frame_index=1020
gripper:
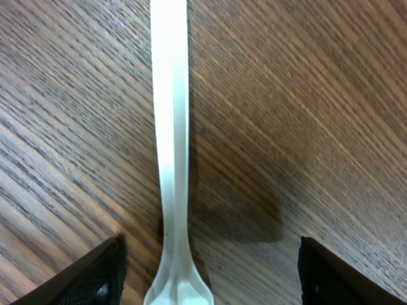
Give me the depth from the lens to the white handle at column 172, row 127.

9.2 centimeters

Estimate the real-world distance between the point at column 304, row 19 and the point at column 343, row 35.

1.5 centimeters

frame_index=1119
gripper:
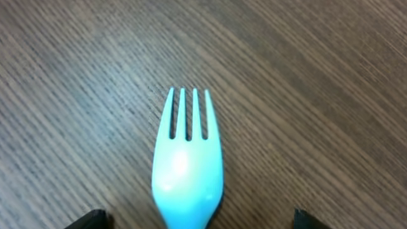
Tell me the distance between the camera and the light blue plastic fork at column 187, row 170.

10.0 centimeters

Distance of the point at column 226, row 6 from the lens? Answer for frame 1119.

13.0 centimeters

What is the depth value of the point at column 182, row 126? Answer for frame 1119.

10.9 centimeters

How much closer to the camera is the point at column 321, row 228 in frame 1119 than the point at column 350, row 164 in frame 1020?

2.5 centimeters

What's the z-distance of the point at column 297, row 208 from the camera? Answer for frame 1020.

10.3 centimeters

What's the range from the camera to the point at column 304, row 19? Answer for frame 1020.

9.0 centimeters

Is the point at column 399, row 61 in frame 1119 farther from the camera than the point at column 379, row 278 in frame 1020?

Yes

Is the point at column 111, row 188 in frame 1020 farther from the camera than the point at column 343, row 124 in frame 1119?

No

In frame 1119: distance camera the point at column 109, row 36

12.0 centimeters

